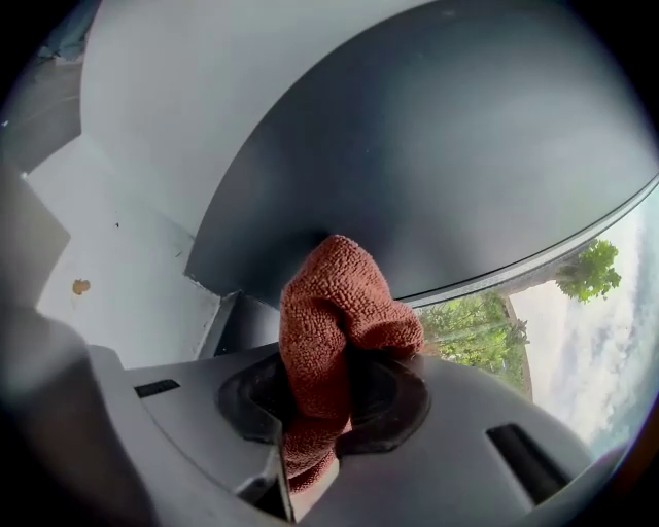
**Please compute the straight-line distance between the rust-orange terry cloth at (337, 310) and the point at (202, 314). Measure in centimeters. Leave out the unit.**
14

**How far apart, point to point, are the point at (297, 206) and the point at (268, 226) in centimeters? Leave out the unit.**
2

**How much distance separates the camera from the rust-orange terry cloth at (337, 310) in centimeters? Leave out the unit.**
7

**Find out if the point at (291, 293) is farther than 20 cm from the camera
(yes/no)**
no

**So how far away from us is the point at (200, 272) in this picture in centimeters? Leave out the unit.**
11

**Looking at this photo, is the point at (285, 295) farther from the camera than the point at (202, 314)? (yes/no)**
no

